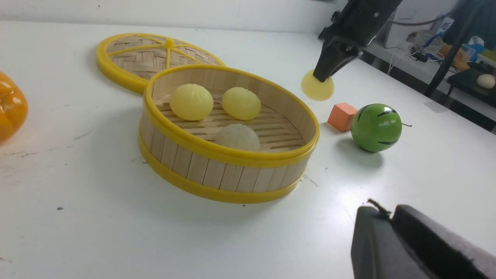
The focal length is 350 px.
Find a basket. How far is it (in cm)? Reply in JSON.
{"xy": [228, 174], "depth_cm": 36.4}
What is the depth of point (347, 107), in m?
0.605
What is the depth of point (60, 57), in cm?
54.7
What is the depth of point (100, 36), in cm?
65.4
